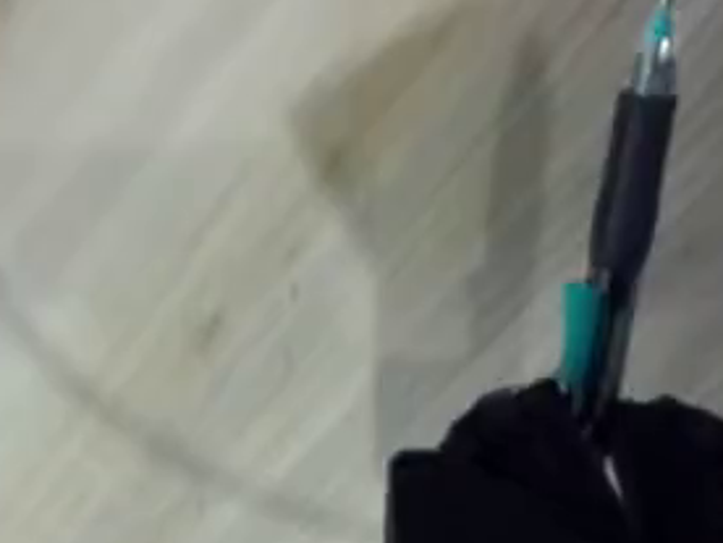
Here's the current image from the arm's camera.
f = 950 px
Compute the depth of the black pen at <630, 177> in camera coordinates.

191 mm

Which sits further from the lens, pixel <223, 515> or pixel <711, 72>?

pixel <223, 515>

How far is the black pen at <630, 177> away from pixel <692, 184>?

38 mm

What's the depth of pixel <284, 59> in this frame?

221 mm

